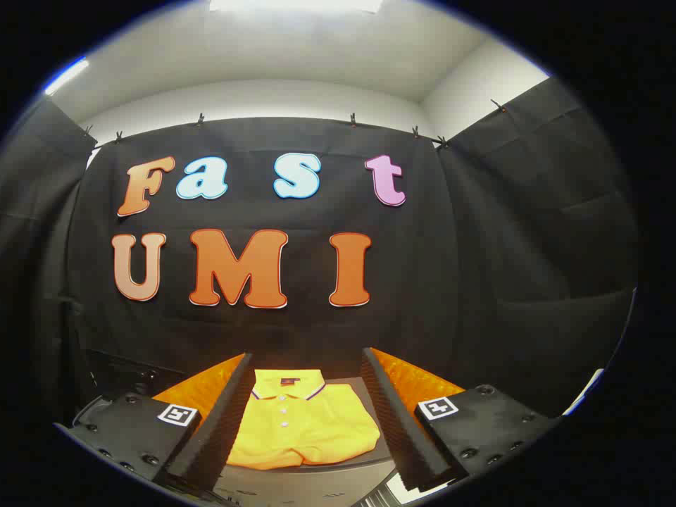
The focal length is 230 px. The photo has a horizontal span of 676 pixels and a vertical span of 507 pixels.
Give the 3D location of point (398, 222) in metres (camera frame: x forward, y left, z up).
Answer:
(0.953, -0.266, 0.151)

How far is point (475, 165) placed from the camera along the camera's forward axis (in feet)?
2.908

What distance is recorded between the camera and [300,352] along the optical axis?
0.793 metres

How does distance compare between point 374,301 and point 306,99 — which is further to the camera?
point 306,99

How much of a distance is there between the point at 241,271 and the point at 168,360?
59.0 cm

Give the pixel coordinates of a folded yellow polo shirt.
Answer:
(300,422)

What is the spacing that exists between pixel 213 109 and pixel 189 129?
0.813 feet

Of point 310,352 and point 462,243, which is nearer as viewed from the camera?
point 310,352

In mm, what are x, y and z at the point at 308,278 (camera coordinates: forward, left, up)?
(832, 110, -106)

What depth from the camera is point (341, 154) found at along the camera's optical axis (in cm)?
95.1

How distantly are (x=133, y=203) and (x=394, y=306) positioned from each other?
1282 millimetres

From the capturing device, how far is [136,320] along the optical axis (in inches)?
25.17

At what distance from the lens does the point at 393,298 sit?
902 mm

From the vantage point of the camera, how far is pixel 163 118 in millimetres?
788

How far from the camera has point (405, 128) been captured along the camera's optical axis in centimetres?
123.8

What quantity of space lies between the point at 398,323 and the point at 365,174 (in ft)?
2.456

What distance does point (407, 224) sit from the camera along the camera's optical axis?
3.154ft

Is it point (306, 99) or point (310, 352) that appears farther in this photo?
point (306, 99)
